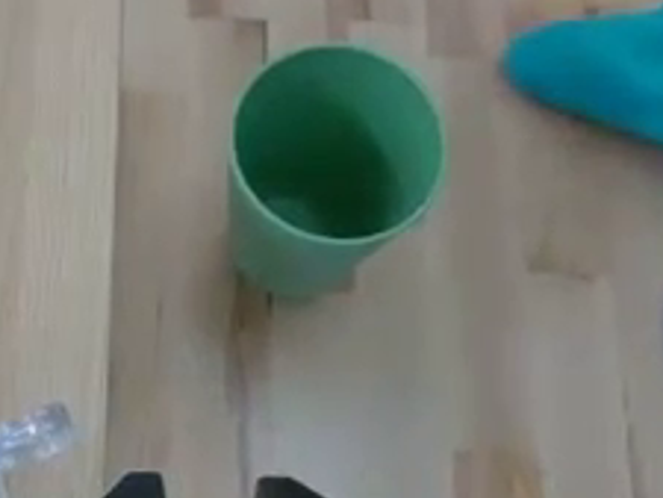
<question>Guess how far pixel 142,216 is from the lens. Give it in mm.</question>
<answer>493</answer>
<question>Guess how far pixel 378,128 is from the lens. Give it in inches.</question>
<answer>16.7</answer>
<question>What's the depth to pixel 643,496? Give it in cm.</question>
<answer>49.5</answer>
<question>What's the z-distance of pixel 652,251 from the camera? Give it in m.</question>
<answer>0.543</answer>
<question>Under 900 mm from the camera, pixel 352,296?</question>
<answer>yes</answer>
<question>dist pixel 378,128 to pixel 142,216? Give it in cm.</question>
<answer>13.9</answer>
